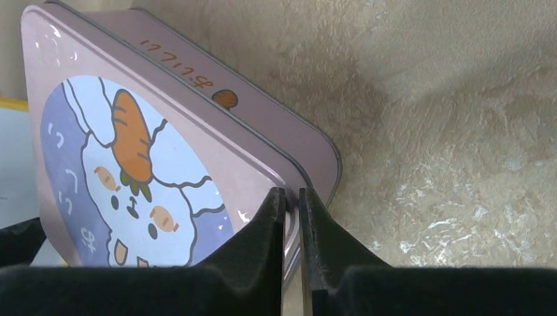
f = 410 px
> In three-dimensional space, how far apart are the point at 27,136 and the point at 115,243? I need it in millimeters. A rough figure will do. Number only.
121
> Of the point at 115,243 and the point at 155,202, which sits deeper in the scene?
point at 115,243
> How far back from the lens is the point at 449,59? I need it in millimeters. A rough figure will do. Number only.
155
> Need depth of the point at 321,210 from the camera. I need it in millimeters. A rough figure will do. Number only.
116
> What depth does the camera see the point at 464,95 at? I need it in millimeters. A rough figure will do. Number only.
156
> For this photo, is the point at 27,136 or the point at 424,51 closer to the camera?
point at 424,51
